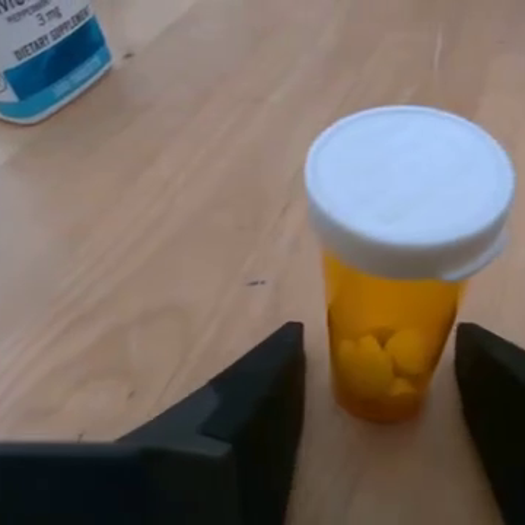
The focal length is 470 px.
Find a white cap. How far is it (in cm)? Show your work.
Location: (410, 180)
Endpoints: (307, 187), (512, 197)
Size in the image = √((512 − 307)² + (197 − 187)²) = 205 px
True size ≈ 2.4 cm
Distance from the camera = focal length × true size / size in the image = 470 × 2.4 / 205 = 5.5 cm
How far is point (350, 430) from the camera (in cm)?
9.8
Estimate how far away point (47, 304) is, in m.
0.113
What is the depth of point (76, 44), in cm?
16.2
